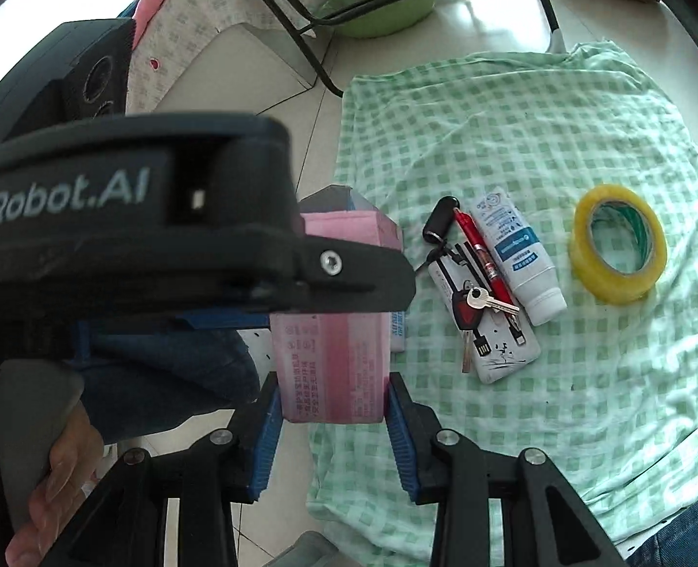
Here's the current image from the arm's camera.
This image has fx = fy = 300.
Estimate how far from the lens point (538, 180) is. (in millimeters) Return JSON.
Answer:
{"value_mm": 291}
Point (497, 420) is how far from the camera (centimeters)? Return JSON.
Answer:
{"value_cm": 24.9}
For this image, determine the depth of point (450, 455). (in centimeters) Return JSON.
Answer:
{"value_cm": 6.6}
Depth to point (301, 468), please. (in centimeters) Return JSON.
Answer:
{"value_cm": 35.3}
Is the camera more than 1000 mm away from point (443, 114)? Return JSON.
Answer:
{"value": false}
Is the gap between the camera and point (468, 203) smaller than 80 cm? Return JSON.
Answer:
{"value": true}
